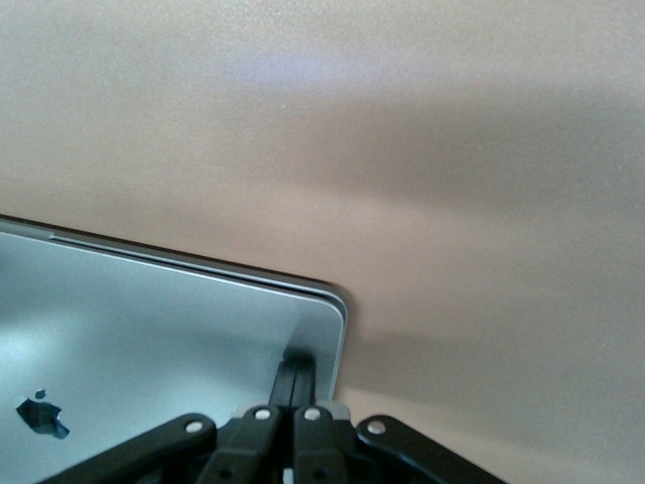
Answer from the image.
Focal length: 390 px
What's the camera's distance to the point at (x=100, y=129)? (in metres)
0.146
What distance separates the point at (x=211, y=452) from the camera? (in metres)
0.106
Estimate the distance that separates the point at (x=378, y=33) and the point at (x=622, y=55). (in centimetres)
7.0
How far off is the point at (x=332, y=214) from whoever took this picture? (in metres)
0.145
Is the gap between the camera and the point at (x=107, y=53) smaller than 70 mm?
no
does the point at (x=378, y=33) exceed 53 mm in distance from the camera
yes
